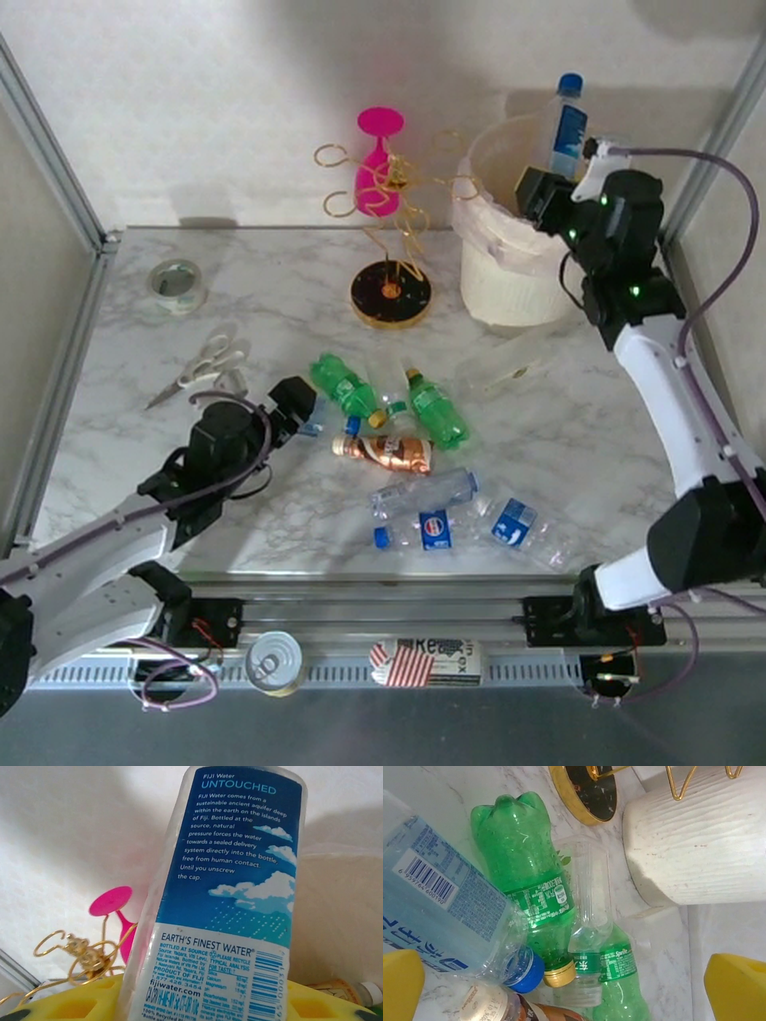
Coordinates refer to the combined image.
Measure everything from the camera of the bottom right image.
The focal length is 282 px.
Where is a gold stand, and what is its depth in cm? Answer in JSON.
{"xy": [573, 772], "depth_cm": 34.9}
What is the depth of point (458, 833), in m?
0.225
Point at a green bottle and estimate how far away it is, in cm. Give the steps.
Position in the image: (522, 869)
Opposite edges: (499, 797), (573, 980)
Span in pixels = √((573 - 499)² + (980 - 797)²) = 197 px
True span ≈ 15.9 cm
Distance = focal length × true span / span in pixels = 282 × 15.9 / 197 = 22.8 cm
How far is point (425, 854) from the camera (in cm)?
13.9
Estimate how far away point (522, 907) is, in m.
0.208
